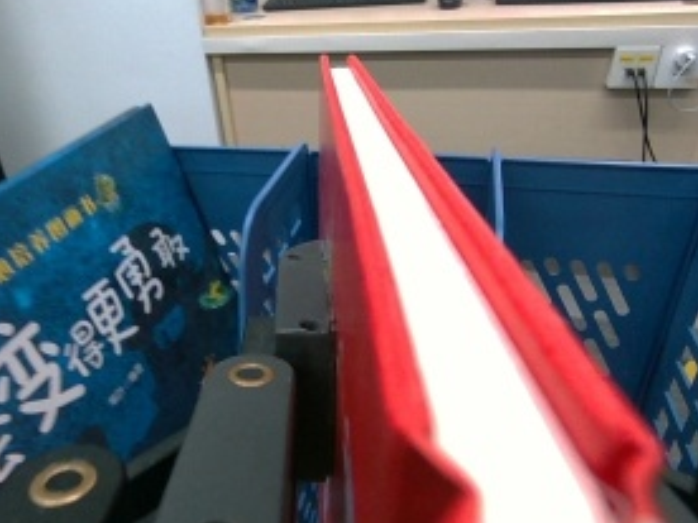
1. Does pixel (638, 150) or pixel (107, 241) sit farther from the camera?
pixel (638, 150)
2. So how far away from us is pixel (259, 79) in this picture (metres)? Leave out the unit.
1.4
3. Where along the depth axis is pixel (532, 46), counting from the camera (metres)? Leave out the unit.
1.2
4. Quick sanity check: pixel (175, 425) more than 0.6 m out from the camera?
No.
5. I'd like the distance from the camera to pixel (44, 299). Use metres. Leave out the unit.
0.2
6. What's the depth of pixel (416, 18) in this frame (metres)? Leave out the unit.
1.3
